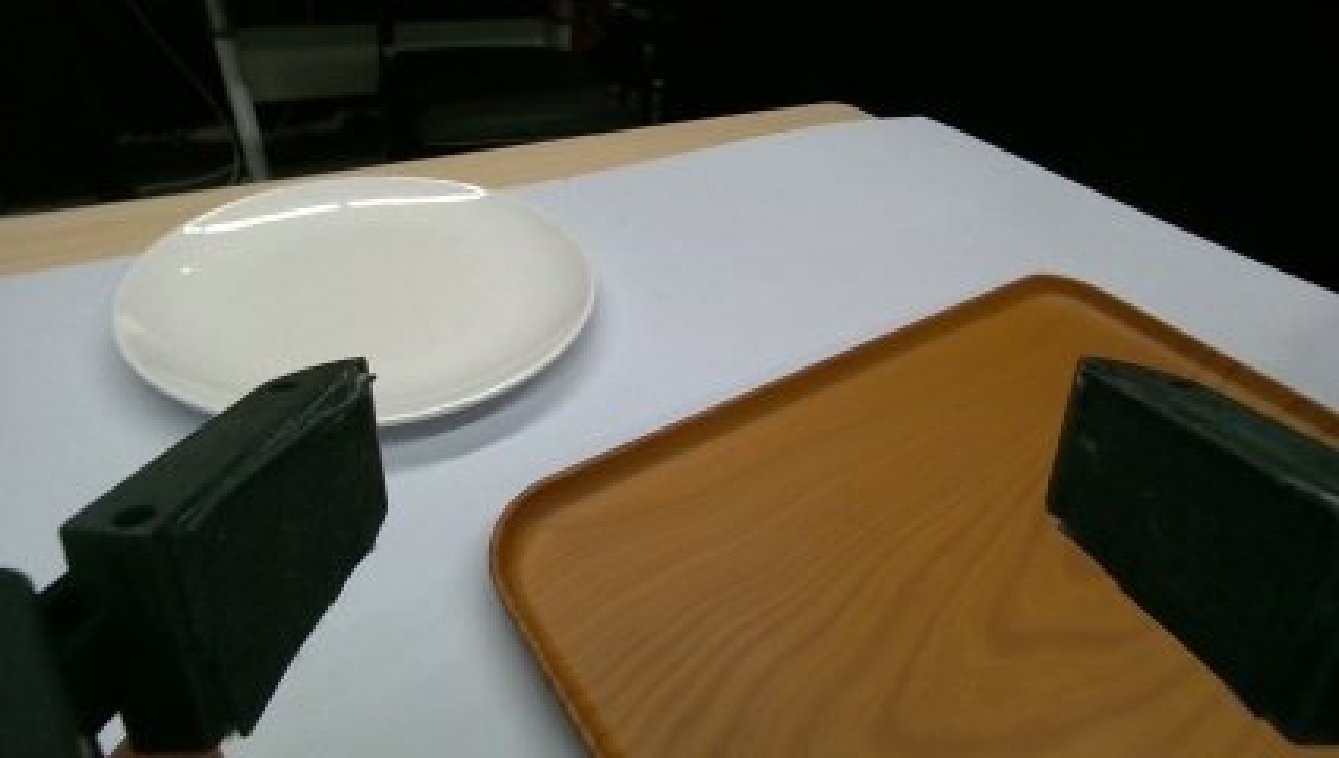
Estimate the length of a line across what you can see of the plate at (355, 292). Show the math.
True size: about 19.3 cm
Edge pixels: (115, 301), (595, 301)
Size in the image = 595 - 115 = 480 px
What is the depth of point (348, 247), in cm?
34.3
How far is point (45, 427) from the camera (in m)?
0.24
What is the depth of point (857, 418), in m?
0.30
